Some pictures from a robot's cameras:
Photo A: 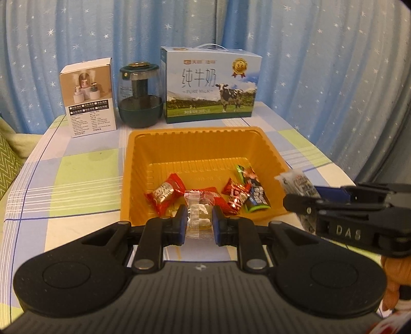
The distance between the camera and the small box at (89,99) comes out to forty centimetres.
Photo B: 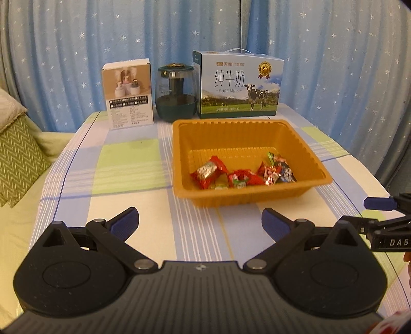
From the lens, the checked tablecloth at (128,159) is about forty-one centimetres away.
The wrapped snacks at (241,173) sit thirty-five centimetres from the camera.
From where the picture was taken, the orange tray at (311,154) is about thirty-three centimetres away.
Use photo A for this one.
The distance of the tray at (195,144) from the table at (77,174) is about twenty-six centimetres.
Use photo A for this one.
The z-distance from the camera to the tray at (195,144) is thirty-eight centimetres.
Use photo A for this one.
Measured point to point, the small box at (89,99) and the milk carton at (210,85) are thirty-two centimetres apart.
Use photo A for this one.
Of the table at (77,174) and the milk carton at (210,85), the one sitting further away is the milk carton.
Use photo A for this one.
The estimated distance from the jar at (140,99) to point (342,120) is one hundred five centimetres.
